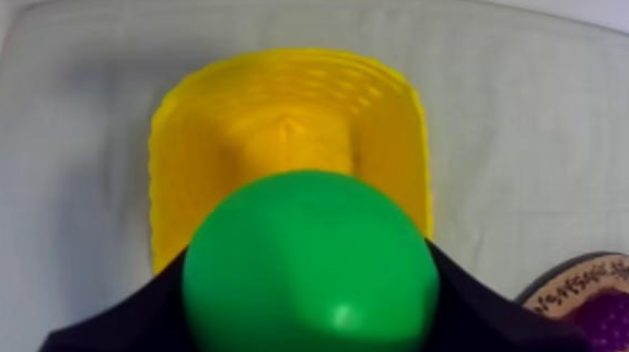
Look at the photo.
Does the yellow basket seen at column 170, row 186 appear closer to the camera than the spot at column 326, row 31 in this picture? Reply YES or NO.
YES
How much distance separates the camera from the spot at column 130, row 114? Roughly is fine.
386mm
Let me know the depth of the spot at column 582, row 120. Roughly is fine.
408mm
